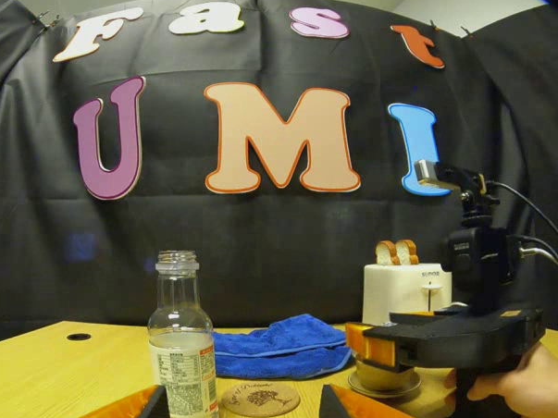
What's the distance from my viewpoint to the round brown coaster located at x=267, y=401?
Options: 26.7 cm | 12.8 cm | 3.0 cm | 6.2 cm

26.7 cm

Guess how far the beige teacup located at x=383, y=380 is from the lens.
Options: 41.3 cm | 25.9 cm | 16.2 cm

25.9 cm

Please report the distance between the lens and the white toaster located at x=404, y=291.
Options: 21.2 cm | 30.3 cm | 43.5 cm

43.5 cm

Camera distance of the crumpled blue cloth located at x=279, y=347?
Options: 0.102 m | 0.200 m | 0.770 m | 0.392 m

0.392 m

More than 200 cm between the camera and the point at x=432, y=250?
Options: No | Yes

No

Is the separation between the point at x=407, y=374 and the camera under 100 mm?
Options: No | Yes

No

